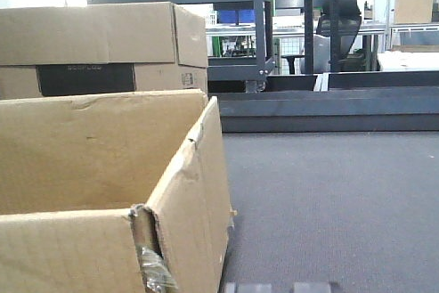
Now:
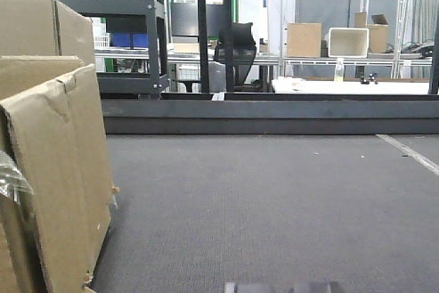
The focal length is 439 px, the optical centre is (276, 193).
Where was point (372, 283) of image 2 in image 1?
out of view
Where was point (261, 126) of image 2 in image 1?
[369, 121]
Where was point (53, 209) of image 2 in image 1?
[189, 279]
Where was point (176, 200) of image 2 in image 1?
[288, 217]
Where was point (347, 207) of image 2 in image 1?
out of view
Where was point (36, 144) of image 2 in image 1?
[176, 227]
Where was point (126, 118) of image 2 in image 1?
[237, 117]
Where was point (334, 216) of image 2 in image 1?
out of view
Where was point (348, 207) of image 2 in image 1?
out of view
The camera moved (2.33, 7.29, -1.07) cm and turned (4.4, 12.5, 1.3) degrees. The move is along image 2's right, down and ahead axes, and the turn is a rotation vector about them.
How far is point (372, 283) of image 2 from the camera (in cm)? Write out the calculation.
Same point in image 1: out of view, so can't triangulate
Estimated depth ≈ 42.6 cm
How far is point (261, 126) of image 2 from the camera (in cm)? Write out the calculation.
Same point in image 1: (369, 121)
Lens distortion: small
Corrected for the turn = (369, 121) rotated by (-4.4, -12.5, -1.3) degrees = (270, 156)
Disparity in y = 156 - 126 = 30 px
Pixels from centre = 156 - 193 = -37 px
Depth = (focal length × move down - pixels from centre × move ahead) / disparity = (439 × 7.29 - (-37) × (-1.07)) / 30 = (3200.31 - 39.59) / 30 = 3160.72 / 30 = 105.4 cm
